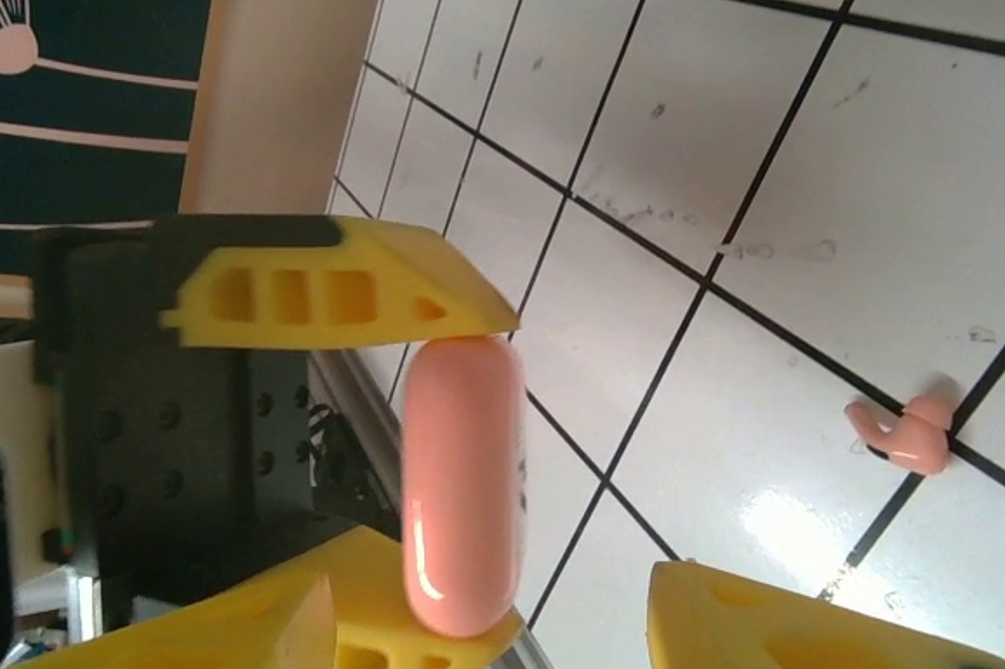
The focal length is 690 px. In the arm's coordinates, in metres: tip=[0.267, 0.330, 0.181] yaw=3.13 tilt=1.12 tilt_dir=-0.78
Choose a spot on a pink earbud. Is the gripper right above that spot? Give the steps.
Pink earbud: pixel (903, 433)
Where the gripper would land: (1001, 537)
Gap right in the picture ≈ -0.014 m
Gap up in the picture ≈ 0.028 m
Picture right, in the arm's axes = (cos(yaw), sin(yaw)) = (cos(3.13), sin(3.13)) = (-1.000, 0.012)
Picture up, in the arm's axes = (-sin(yaw), cos(yaw)) = (-0.012, -1.000)
Move = gap right × picture right + gap up × picture up = -0.014 × (-1.000, 0.012) + 0.028 × (-0.012, -1.000) = (0.014, -0.028) m
Target = tip + move = (0.267, 0.330) + (0.014, -0.028) = (0.281, 0.302) m
Length of the move = √(0.014² + (-0.028)²) = 0.031 m
Lined up (within 0.02 m)? 0.031 ≥ 0.02, so no
